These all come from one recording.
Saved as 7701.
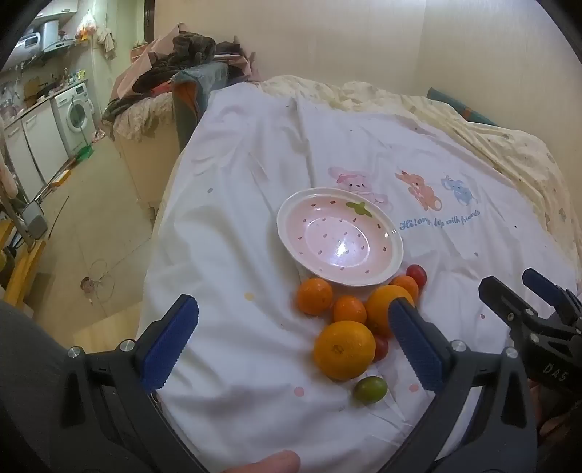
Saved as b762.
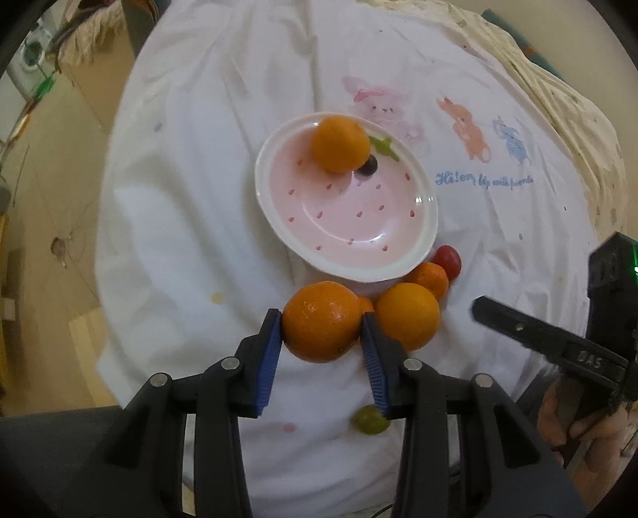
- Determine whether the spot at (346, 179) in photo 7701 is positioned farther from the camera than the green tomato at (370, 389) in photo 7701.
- Yes
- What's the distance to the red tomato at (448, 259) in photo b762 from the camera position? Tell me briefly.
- Around 0.240 m.
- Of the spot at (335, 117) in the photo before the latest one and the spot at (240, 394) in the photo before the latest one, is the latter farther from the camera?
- No
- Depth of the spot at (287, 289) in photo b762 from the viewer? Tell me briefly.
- 0.210 m, roughly.
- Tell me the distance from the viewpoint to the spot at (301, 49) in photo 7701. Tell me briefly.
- Maybe 1.192 m.
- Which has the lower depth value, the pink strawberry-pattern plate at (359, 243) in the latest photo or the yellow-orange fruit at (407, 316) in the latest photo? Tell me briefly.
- The yellow-orange fruit is the nearer one.
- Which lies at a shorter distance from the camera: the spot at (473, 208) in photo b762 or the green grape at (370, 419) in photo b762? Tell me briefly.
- The green grape at (370, 419) in photo b762 is closer.
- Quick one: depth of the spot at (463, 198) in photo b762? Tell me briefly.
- Its depth is about 0.283 m.
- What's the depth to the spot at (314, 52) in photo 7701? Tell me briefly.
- Its depth is about 1.226 m.
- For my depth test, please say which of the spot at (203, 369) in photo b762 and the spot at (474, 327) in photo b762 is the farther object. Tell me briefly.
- The spot at (474, 327) in photo b762.
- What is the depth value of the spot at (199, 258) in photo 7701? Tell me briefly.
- About 0.260 m from the camera.
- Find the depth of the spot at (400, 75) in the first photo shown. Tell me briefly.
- Around 1.358 m.
